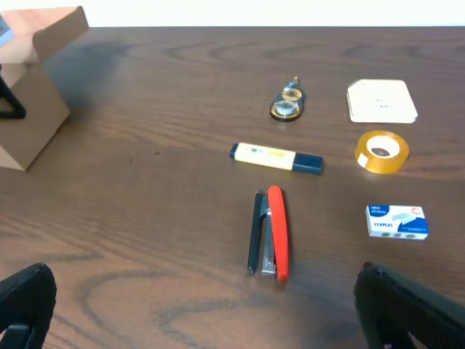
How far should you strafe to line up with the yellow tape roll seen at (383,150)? About 21.6cm right, I think.
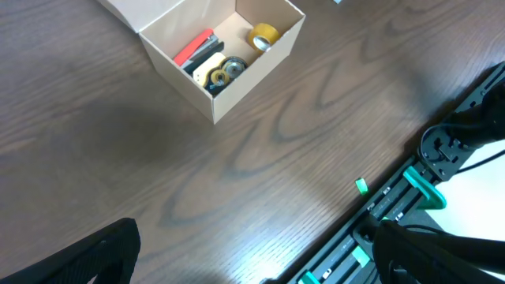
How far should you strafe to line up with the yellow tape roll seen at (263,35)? About 1.5cm right, I think.
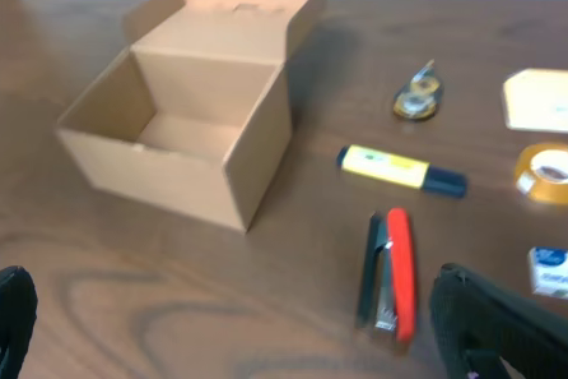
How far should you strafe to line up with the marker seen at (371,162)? About 13.8cm right, I think.
